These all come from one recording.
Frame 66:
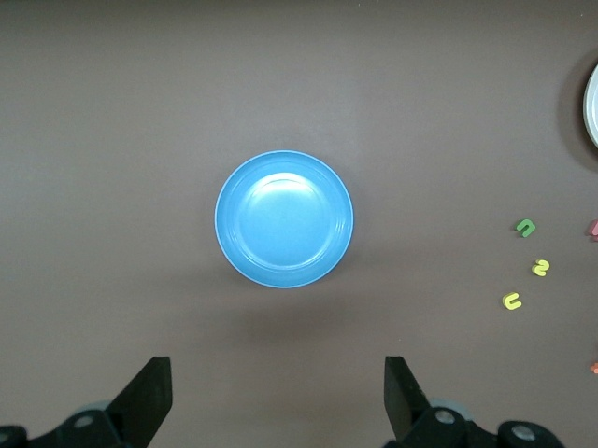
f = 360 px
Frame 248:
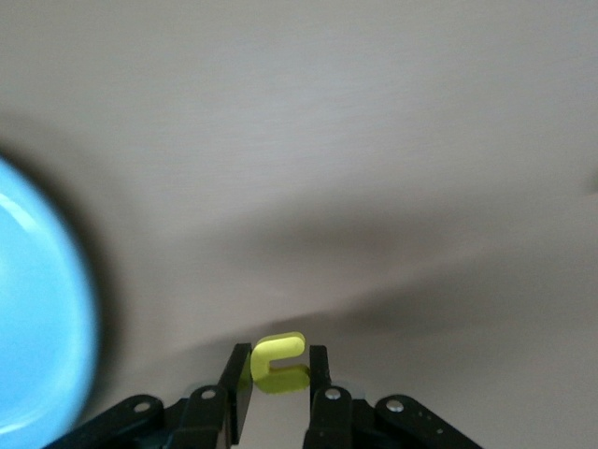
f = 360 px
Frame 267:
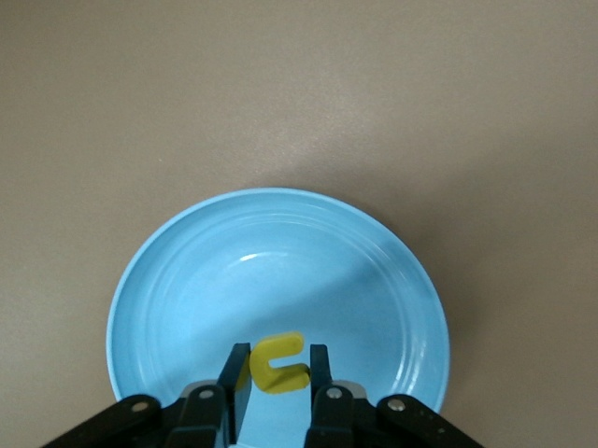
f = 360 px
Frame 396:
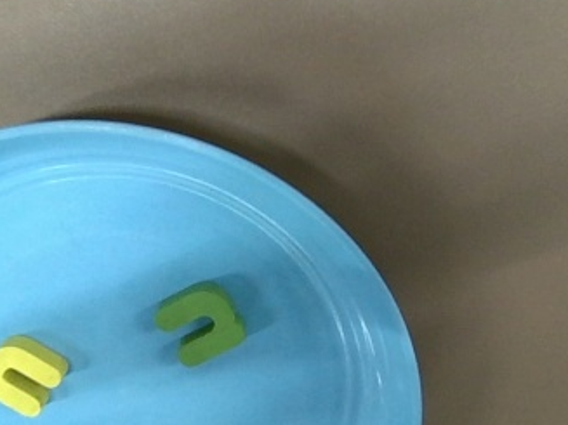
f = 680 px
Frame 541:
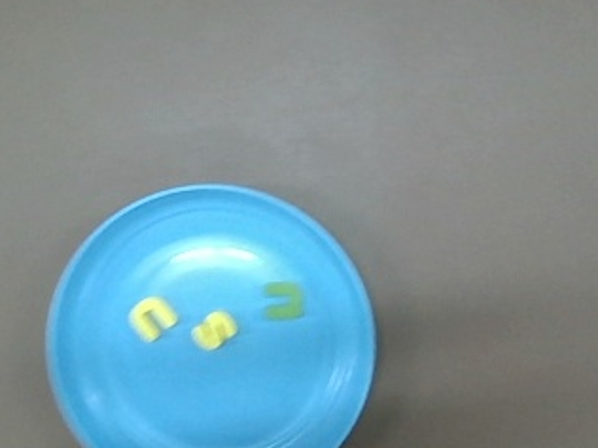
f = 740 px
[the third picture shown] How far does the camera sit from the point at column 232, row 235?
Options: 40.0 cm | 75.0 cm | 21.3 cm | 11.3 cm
21.3 cm
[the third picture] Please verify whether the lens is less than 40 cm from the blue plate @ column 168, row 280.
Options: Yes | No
Yes
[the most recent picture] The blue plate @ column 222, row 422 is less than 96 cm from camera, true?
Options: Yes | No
Yes
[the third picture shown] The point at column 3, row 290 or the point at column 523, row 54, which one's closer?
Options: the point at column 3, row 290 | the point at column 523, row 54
the point at column 523, row 54
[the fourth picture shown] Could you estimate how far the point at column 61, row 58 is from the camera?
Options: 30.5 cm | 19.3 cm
19.3 cm
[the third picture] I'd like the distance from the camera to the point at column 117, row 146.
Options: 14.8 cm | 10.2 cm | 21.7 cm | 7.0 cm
21.7 cm
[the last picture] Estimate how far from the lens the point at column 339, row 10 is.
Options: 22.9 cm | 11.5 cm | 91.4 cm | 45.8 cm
45.8 cm
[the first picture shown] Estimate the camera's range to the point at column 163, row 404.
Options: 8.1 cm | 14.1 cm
14.1 cm
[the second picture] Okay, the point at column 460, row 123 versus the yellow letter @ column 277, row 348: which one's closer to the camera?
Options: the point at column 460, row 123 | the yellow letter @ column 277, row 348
the yellow letter @ column 277, row 348
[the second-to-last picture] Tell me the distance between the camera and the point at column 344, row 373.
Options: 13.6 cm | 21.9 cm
21.9 cm
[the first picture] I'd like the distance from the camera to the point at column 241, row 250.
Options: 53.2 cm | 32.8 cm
53.2 cm
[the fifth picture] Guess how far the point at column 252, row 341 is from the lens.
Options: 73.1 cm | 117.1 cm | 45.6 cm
45.6 cm
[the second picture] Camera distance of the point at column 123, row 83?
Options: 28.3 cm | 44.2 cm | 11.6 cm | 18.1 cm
18.1 cm
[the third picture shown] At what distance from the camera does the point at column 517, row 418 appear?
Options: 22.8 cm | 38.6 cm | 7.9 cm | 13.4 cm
22.8 cm
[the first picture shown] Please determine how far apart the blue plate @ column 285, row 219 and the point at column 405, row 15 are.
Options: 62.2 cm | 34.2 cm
34.2 cm
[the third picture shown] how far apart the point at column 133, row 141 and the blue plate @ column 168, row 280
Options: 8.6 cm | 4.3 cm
8.6 cm
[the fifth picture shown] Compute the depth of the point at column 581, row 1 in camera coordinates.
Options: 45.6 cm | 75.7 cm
45.6 cm
